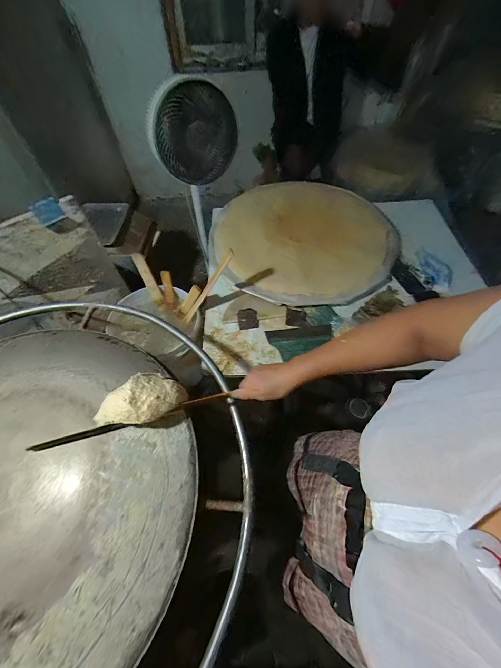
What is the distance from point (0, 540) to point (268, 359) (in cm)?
62.5

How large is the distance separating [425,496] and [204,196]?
8.288 ft

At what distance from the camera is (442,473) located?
21.7 cm

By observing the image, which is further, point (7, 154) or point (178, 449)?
point (7, 154)

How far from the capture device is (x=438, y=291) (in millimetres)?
915

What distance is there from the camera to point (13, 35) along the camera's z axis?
1.247 meters

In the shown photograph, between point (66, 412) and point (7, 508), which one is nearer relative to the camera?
point (7, 508)

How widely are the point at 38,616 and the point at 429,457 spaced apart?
0.547 m

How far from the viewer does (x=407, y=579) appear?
0.197 meters

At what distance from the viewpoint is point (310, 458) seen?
1.788 feet

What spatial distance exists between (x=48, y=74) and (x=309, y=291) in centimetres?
181.7

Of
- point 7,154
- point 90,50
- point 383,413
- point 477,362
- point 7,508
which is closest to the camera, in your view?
point 477,362

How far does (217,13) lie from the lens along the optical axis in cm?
193.5

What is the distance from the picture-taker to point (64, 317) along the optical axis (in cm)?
93.7

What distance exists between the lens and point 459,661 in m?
0.158

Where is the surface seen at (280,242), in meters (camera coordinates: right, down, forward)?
(0.110, -0.342, 1.027)

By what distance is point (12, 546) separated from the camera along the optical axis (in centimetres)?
41.5

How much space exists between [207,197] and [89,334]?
6.811 ft

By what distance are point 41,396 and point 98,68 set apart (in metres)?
2.404

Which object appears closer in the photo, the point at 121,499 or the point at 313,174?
the point at 121,499

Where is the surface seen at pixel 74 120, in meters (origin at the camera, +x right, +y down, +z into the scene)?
(-1.061, -1.288, 1.657)

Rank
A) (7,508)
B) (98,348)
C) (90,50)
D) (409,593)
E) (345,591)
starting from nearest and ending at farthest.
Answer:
(409,593), (345,591), (7,508), (98,348), (90,50)

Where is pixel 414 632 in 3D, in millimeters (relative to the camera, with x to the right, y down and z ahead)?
(107, 195, 179)
